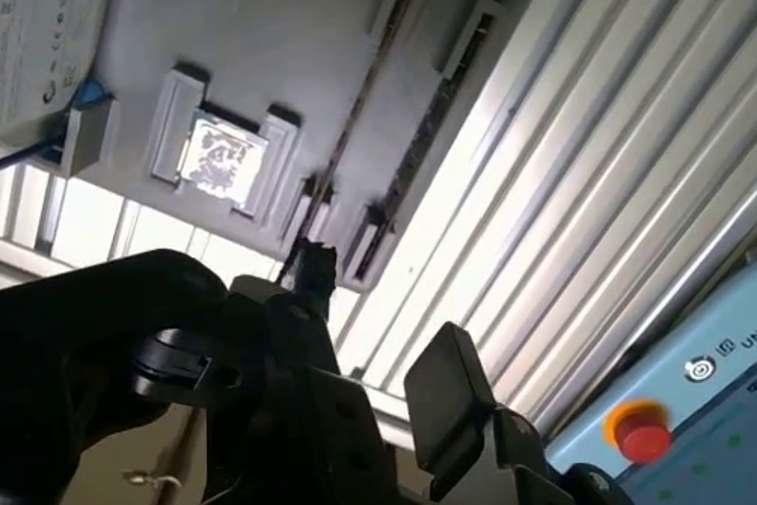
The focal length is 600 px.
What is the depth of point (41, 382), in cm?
7.4
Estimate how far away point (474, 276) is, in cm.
34.6
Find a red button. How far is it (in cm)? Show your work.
Location: (643, 439)
Edges: (627, 416), (657, 459)
Apparent size = sqrt((657 - 627)^2 + (459 - 416)^2) = 52 px
Actual size: about 3.1 cm
Depth = focal length * actual size / apparent size = 600 * 3.1 / 52 = 35.8 cm
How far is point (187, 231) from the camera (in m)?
0.330
